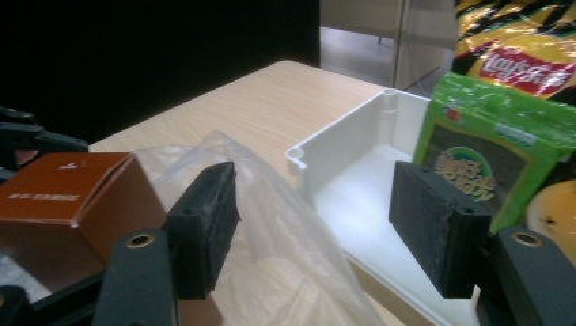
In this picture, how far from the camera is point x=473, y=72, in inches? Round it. It's 10 inches away.
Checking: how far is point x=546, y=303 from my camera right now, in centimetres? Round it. It's about 5 centimetres away.
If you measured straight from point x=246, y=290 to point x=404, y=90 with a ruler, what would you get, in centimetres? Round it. I'd say 184 centimetres.
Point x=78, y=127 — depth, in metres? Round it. The depth is 1.16 metres.
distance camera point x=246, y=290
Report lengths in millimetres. 283 millimetres.
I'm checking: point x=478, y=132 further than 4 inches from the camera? yes
